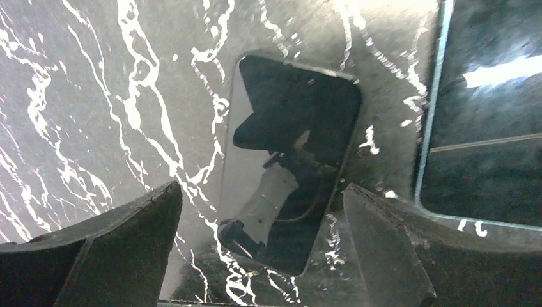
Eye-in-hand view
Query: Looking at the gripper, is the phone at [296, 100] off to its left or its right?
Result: right
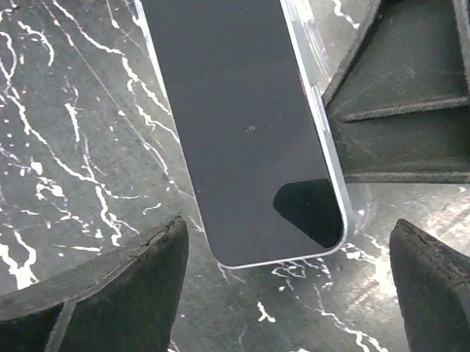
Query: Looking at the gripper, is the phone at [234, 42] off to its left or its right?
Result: left
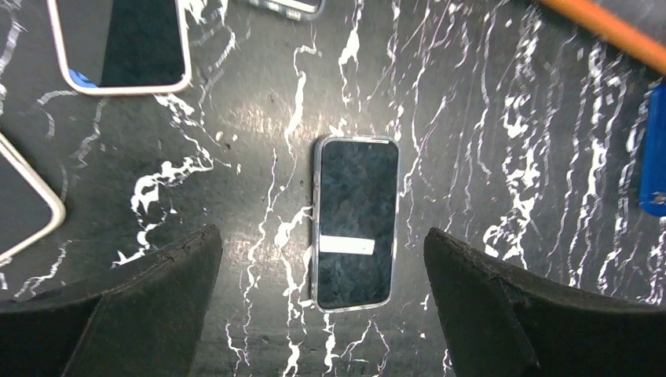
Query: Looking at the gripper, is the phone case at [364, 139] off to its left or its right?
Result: right
